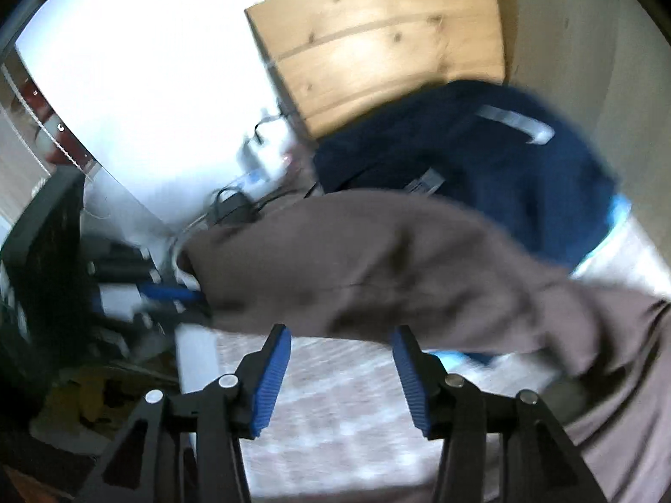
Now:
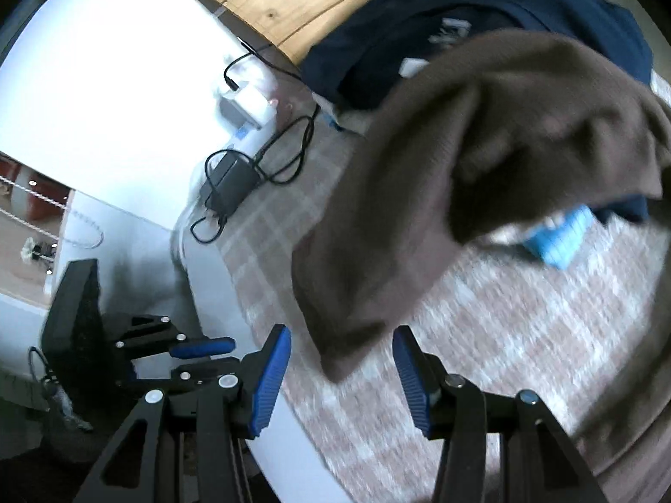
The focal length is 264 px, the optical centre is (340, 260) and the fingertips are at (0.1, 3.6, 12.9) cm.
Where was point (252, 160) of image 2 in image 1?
[254, 205]
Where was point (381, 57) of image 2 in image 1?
[371, 181]
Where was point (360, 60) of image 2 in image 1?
[358, 176]
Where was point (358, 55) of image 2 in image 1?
[358, 169]
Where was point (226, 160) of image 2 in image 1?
[235, 199]
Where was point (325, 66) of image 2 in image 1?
[332, 162]
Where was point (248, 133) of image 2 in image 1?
[258, 180]
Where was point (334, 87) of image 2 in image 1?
[330, 189]
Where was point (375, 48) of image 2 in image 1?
[372, 171]
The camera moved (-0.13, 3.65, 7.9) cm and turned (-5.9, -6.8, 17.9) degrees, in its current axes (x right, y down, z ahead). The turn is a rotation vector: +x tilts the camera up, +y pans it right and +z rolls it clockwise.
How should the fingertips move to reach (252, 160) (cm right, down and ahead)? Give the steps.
Same point in image 1: (254, 205)
Lens distortion: too large to triangulate
Depth by eye ≈ 25.9 cm
Right of the camera ≈ -9.5 cm
Down from the camera ≈ -10.9 cm
From the fingertips = (right, down, depth) − fingertips = (-9.5, -10.9, 25.9) − (0.1, 3.6, 12.9) = (-9.6, -14.5, 13.0) cm
Would the fingertips close on that exact spot? no
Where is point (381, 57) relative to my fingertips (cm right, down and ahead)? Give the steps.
Same point in image 1: (371, 181)
Lens distortion: too large to triangulate
Depth by eye ≈ 14.1 cm
Right of the camera ≈ 2.9 cm
Down from the camera ≈ -14.2 cm
From the fingertips = (right, down, depth) − fingertips = (2.9, -14.2, 14.1) − (0.1, 3.6, 12.9) = (2.8, -17.8, 1.2) cm
Would the fingertips close on that exact spot? no
